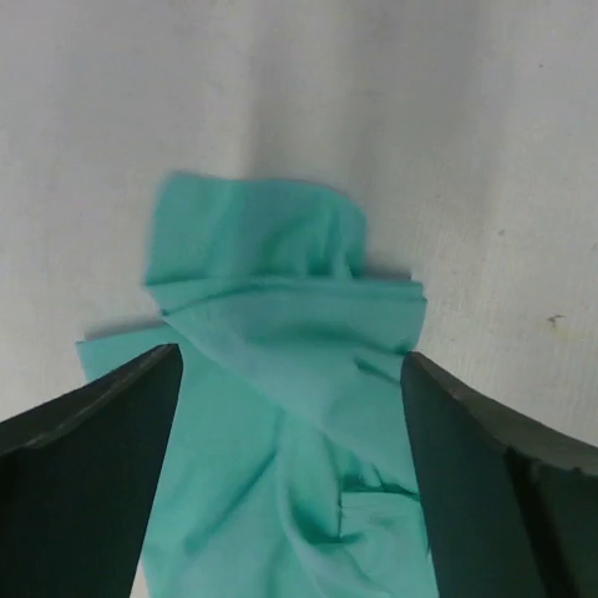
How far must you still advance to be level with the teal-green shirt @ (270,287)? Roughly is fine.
10 centimeters
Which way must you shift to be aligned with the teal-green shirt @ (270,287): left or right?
left
